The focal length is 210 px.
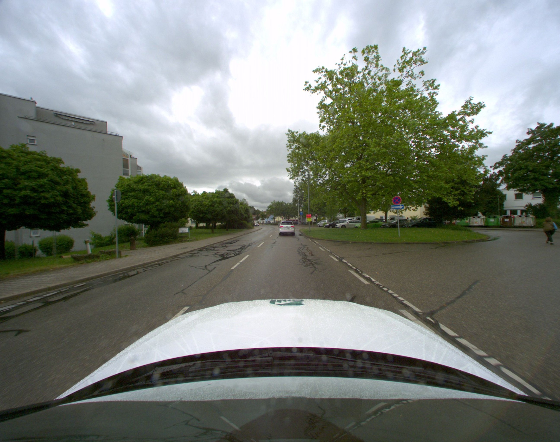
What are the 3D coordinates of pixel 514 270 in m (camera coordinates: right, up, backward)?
(6.90, -1.48, -6.26)

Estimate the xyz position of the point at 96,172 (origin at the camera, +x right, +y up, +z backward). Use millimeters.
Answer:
(-19187, 4742, -21399)

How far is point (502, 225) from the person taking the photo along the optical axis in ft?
85.3

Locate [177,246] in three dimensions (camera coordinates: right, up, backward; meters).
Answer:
(-7.20, -1.80, -14.14)

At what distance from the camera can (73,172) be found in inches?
388

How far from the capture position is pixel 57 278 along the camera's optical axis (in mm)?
6344

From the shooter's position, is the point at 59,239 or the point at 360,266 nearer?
the point at 360,266

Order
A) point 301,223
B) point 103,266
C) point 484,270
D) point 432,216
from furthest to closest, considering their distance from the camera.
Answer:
point 301,223, point 432,216, point 103,266, point 484,270

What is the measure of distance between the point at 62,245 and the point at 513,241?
3333 cm

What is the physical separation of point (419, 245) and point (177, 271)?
43.6ft

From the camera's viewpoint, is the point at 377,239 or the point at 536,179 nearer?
the point at 377,239

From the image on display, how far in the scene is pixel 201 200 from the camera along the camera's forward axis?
25.0m

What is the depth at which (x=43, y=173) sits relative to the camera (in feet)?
28.8

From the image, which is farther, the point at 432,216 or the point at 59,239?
the point at 432,216

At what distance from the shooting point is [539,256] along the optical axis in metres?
8.36

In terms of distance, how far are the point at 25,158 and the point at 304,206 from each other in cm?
5150

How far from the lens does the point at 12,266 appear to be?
8.21m

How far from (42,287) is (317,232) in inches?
807

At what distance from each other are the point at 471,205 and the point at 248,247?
21.6 m

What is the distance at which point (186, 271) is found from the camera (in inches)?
277

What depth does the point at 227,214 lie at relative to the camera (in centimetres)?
2692

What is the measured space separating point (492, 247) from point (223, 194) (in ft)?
81.0

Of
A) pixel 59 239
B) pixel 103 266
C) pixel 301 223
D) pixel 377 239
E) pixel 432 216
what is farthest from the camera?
pixel 301 223
